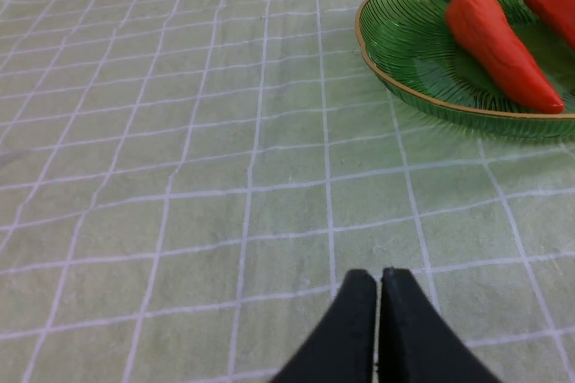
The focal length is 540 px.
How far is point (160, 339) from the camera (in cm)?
25.5
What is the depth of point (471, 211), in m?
0.294
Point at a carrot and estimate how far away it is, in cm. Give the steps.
Location: (476, 18)
Opposite edges: (483, 67), (521, 42)
Size in pixels = √((521 - 483)² + (67 - 42)²) = 45 px
Real size ≈ 3.0 cm
Depth = focal length × real size / size in pixels = 540 × 3.0 / 45 = 36.0 cm
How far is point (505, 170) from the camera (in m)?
0.315
